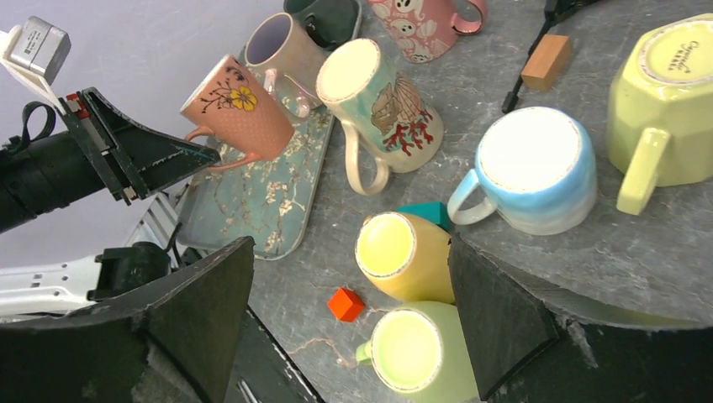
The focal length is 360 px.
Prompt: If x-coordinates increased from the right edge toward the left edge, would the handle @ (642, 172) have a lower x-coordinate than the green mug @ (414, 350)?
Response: yes

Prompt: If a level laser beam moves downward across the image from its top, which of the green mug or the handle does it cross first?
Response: the handle

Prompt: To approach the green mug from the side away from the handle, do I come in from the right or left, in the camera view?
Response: left

